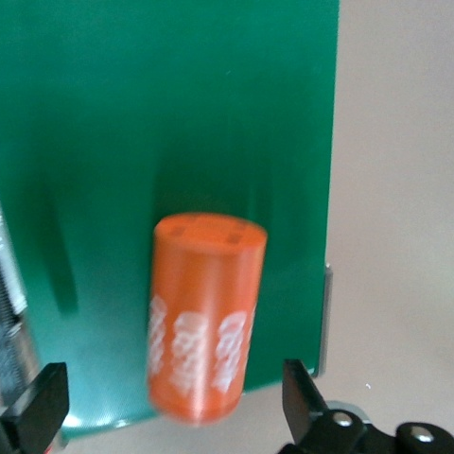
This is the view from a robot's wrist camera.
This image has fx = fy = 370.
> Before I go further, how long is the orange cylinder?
9.0 centimeters
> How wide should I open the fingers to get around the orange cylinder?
4.3 centimeters
